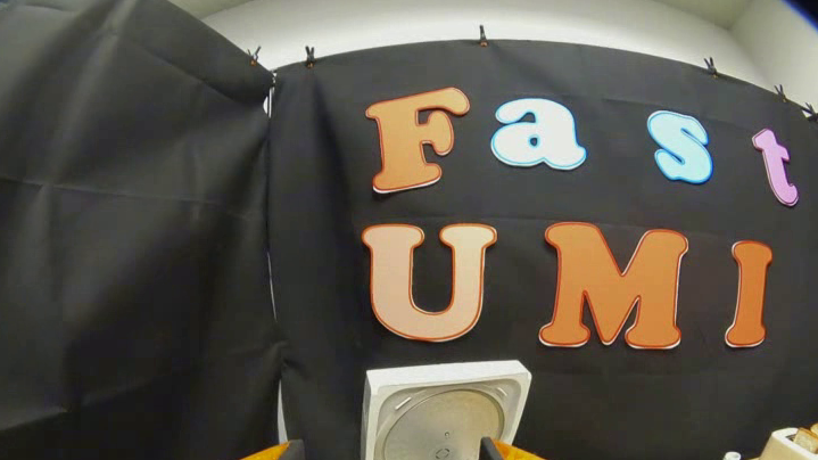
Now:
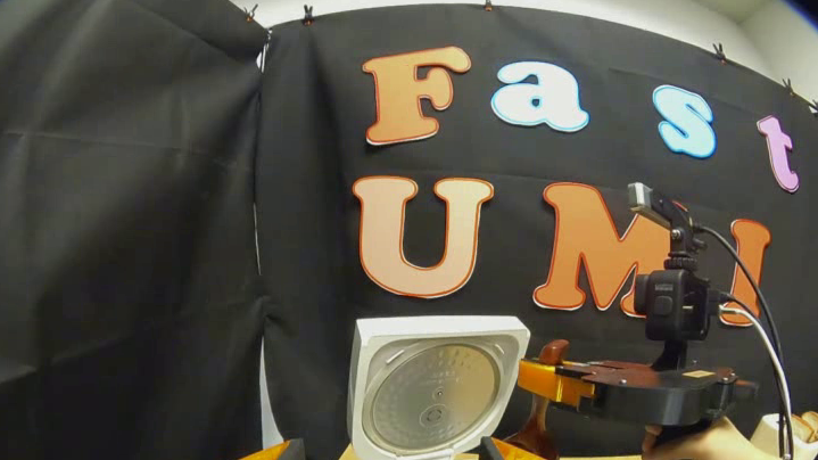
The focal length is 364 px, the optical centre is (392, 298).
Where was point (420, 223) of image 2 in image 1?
[427, 269]
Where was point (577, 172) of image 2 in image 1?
[577, 210]
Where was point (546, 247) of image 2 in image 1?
[550, 287]
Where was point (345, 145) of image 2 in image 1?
[353, 193]
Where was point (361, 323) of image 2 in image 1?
[370, 374]
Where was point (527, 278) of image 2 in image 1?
[532, 318]
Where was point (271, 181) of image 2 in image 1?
[283, 229]
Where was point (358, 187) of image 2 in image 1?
[367, 235]
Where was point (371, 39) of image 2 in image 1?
[372, 82]
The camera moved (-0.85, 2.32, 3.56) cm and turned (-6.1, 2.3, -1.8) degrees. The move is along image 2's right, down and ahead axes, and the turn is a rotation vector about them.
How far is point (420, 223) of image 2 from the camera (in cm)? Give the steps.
In image 1: (427, 269)
Lens distortion: too large to triangulate
Depth by eye: about 76.4 cm
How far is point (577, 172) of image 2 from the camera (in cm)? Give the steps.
In image 1: (577, 210)
Lens distortion: too large to triangulate
Depth by eye: about 65.5 cm
